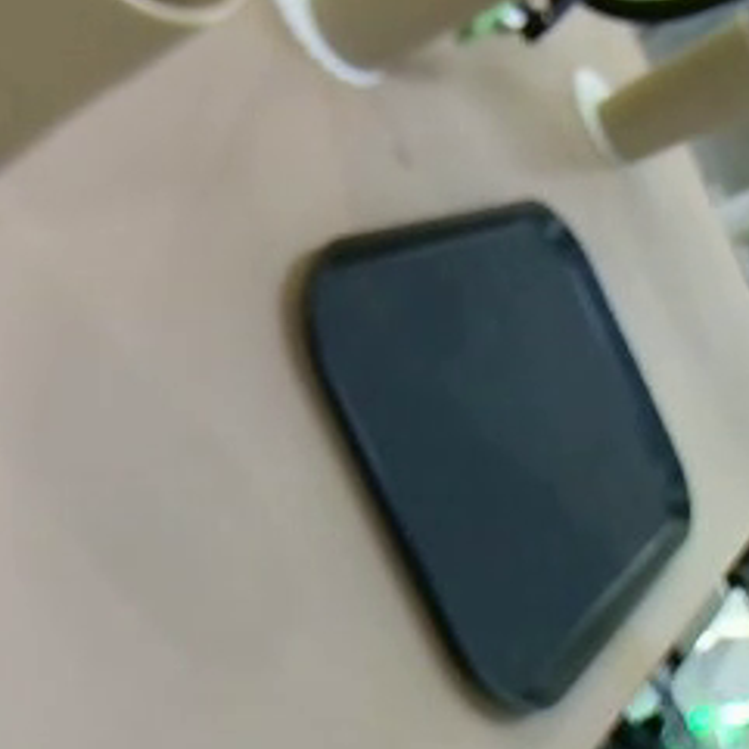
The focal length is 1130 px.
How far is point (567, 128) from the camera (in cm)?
88.8
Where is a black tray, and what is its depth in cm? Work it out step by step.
Pixel: (470, 358)
Edge pixels: (411, 229), (602, 641)
Apparent size = sqrt((602 - 411)^2 + (641 - 229)^2) = 454 px
True size: about 26.4 cm
Distance from the camera = focal length * true size / apparent size = 1130 * 26.4 / 454 = 65.7 cm
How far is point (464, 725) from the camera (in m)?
0.539
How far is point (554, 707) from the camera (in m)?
0.592
